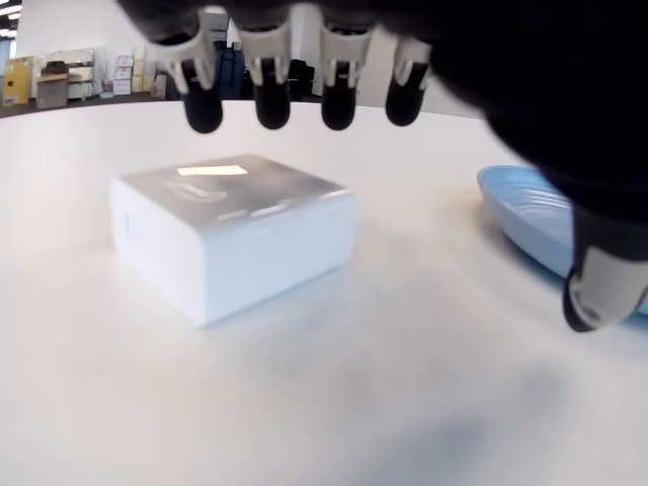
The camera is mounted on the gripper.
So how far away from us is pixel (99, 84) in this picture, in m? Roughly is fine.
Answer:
4.9 meters
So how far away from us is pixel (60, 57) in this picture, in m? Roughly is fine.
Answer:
4.3 meters
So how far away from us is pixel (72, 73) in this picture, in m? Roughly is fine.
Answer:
4.4 meters
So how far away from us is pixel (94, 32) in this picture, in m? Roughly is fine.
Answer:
4.5 meters
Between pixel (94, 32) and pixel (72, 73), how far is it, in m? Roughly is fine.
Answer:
0.7 meters
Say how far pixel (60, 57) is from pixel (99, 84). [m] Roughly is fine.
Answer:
0.8 meters
